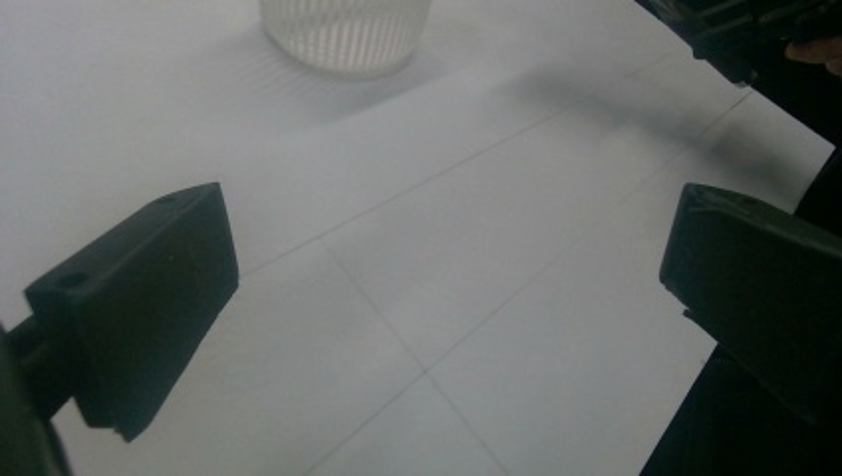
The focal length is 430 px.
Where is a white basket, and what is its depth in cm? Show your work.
Position in the image: (352, 36)
Edges: (273, 37), (420, 37)
Size in the image = 420 - 273 = 147 px
Physical size ~ 10.7 cm
Depth = focal length * physical size / size in the image = 430 * 10.7 / 147 = 31.3 cm
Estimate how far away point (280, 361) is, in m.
0.198
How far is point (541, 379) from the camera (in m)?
0.233
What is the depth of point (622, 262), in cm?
29.8
